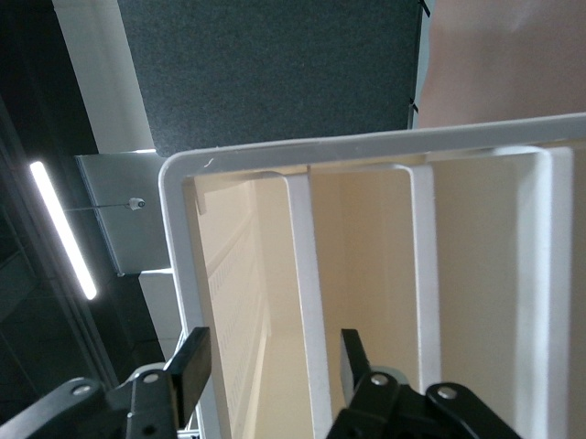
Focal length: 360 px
How far is the drawers @ (x=366, y=303) from me, looking through this camera? No need to be exact. 25 cm
How much farther into the scene does the point at (x=242, y=291) lie than the point at (x=415, y=199)? No need to be exact. 15 cm
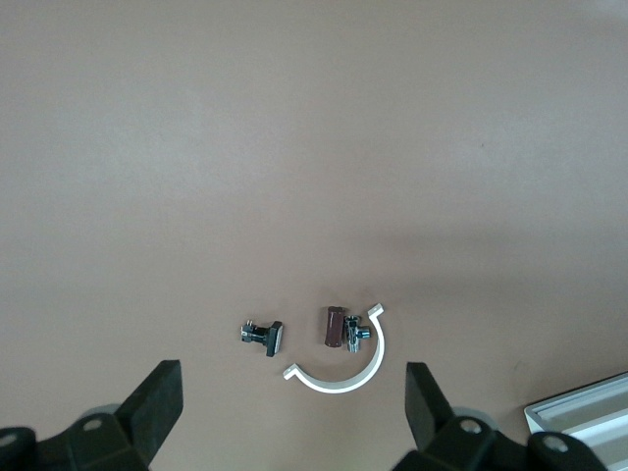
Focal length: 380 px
How far is the point at (x=275, y=118) from me, looking through this camera? No need to be exact. 59 cm
